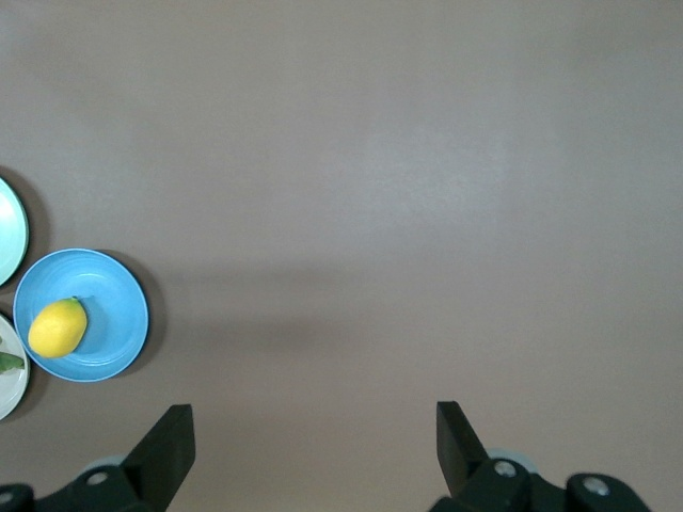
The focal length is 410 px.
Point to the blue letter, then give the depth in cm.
I can't tell, because I don't see any blue letter.
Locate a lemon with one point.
[58, 325]
